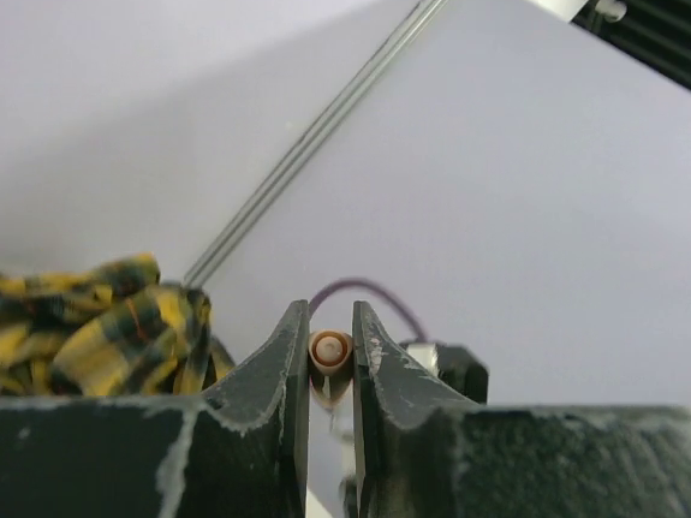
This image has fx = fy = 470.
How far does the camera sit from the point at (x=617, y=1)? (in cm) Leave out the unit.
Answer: 270.4
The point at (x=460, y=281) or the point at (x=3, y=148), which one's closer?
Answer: point at (x=3, y=148)
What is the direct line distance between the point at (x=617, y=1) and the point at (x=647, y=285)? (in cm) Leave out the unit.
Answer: 272.7
